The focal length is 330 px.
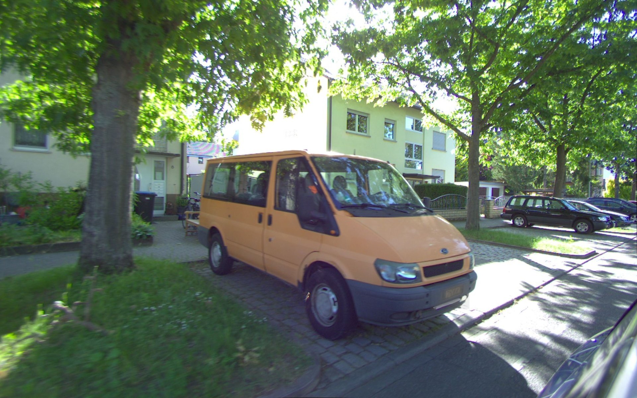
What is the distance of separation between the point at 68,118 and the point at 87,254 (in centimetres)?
206

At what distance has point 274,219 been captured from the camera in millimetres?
4295

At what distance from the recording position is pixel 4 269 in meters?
5.10

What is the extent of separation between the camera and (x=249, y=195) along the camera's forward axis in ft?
16.2

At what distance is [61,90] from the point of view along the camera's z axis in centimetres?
502

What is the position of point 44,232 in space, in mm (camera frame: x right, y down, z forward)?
(-5322, 709, 6513)

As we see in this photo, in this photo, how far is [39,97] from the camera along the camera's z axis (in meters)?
5.31

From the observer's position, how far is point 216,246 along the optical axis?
5811 millimetres

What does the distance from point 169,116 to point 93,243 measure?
2.53m

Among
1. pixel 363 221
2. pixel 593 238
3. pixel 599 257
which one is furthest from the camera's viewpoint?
pixel 593 238

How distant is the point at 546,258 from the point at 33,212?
474 inches

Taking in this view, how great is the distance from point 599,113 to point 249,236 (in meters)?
18.6

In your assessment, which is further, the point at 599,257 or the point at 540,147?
the point at 540,147

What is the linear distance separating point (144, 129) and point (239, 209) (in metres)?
3.14

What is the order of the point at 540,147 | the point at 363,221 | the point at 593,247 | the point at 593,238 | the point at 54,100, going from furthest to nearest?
the point at 540,147 > the point at 593,238 > the point at 593,247 > the point at 54,100 > the point at 363,221

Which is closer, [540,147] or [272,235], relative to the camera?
[272,235]

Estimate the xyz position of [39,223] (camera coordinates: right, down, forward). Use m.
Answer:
(-5.57, 0.55, 6.67)

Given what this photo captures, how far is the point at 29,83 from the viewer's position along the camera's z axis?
4632mm

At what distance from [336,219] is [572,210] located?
53.4 feet

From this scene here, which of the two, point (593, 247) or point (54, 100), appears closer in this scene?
point (54, 100)

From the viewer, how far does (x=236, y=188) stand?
5248mm

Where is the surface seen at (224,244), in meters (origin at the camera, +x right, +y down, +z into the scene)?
(-1.52, 0.80, 5.54)

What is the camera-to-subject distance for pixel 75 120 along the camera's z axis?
5.05m
